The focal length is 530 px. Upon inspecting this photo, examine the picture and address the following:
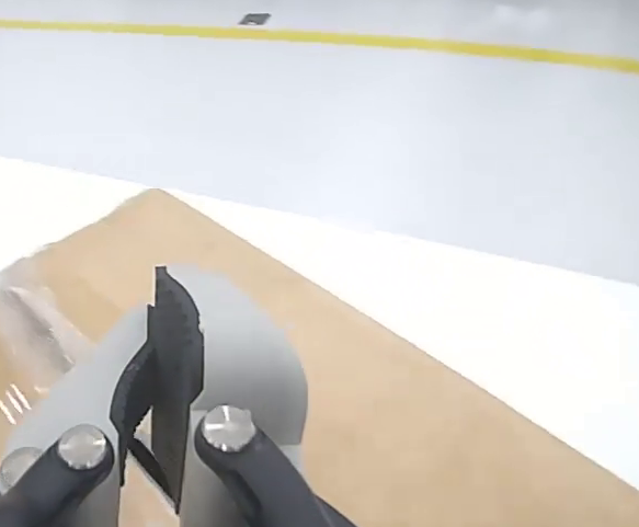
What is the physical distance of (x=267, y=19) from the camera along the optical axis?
2432mm

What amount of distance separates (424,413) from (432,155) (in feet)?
5.169

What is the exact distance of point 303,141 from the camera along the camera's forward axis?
1.771m

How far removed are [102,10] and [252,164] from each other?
1597mm

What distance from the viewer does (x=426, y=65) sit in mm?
2123

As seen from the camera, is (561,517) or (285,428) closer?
(285,428)

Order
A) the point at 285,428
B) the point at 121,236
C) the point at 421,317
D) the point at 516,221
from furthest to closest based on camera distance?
the point at 516,221 → the point at 421,317 → the point at 121,236 → the point at 285,428

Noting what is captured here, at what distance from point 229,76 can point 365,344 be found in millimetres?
2019

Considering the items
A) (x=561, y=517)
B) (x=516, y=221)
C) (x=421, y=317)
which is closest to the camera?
(x=561, y=517)

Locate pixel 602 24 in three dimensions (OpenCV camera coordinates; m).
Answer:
(1.038, -0.895, 2.349)

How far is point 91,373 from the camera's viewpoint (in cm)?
9.4

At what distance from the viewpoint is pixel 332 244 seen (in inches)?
21.10

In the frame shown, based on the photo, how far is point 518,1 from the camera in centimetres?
251.9

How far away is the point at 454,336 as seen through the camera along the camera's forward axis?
460mm

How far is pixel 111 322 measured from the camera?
24.9cm

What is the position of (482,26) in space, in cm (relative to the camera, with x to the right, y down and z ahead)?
(60.8, -91.9, 234.7)

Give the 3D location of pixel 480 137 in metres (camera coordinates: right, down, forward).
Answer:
(0.460, -0.374, 1.802)

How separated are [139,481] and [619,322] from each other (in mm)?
416

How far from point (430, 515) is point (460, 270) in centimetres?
33.8

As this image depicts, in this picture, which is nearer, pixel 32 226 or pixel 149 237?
pixel 149 237

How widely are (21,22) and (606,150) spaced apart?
2.647m

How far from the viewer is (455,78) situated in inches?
80.74
